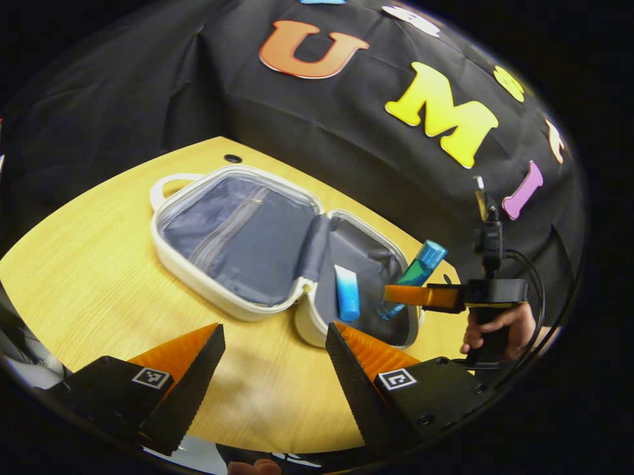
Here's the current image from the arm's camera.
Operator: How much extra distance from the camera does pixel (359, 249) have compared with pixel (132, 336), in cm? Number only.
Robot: 32.3
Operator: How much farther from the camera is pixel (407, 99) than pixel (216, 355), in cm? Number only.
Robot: 33.2
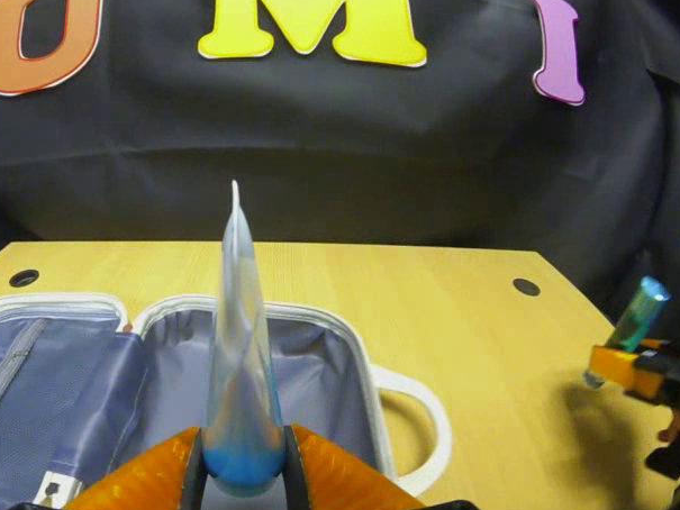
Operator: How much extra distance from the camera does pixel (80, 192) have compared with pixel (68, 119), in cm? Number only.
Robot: 6.8
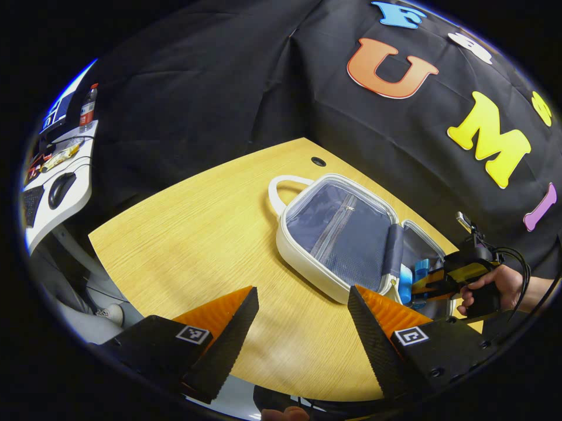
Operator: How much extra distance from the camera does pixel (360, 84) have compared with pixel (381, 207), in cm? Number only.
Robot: 6.1
